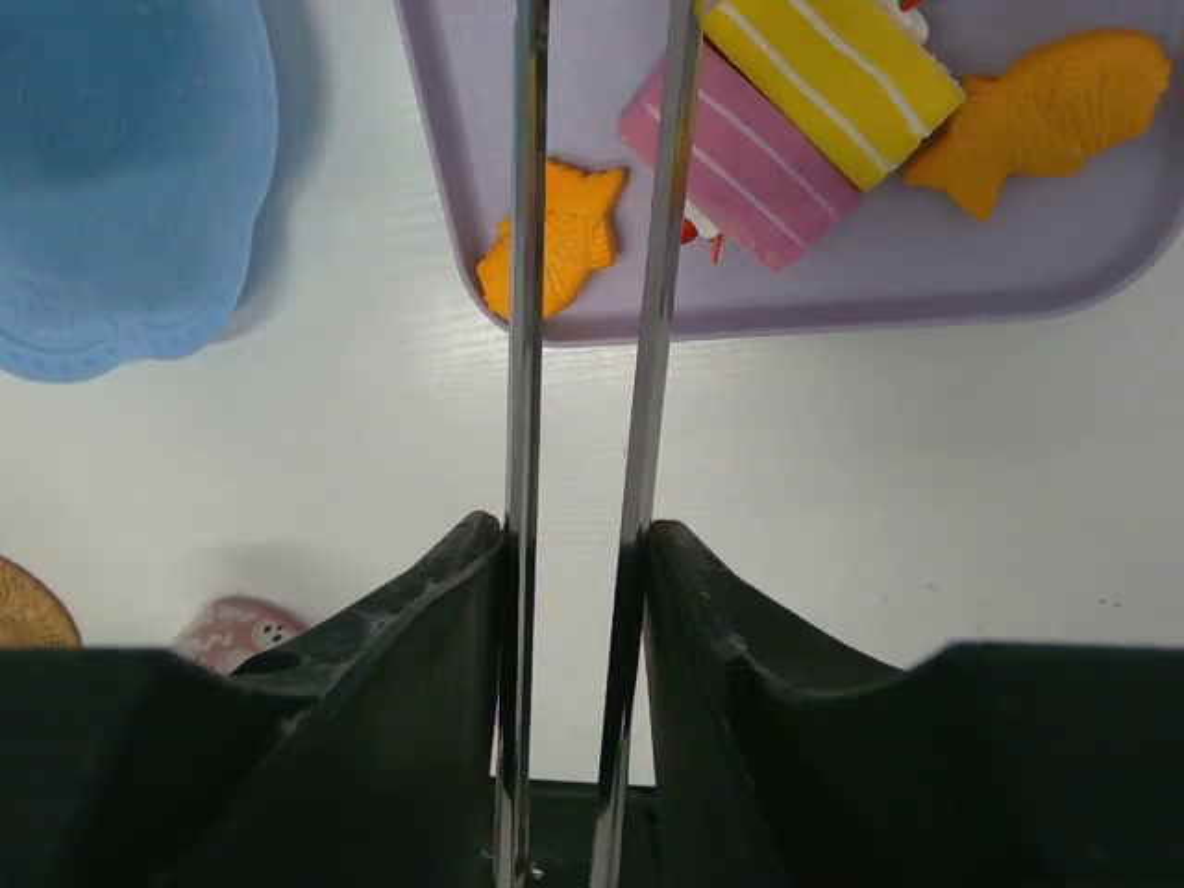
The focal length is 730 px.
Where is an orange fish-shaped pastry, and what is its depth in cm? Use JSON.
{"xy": [1079, 97], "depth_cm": 18.6}
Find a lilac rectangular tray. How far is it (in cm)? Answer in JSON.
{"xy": [1066, 241], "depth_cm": 21.8}
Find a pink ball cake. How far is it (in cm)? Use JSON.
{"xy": [763, 184], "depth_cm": 20.2}
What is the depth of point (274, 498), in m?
0.35
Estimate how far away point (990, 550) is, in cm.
27.9
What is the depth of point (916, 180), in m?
0.21
